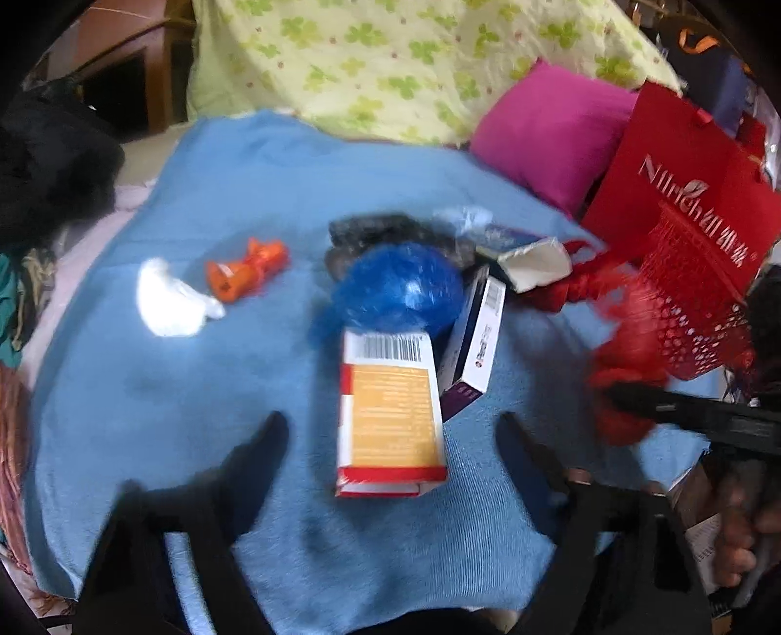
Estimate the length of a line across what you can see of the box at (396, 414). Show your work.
Physical size ≈ 4.6 cm
Endpoints: (338, 413), (441, 416)
Size in the image = √((441 - 338)² + (416 - 413)²) = 103 px
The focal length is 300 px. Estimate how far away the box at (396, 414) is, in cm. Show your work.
Depth = focal length · physical size / size in the image = 300 · 4.6 / 103 = 13.4 cm
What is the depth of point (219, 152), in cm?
41.2
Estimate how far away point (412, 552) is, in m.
0.129
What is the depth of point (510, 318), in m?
0.247
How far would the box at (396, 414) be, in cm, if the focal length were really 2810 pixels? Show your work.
Depth = focal length · physical size / size in the image = 2810 · 4.6 / 103 = 125.5 cm
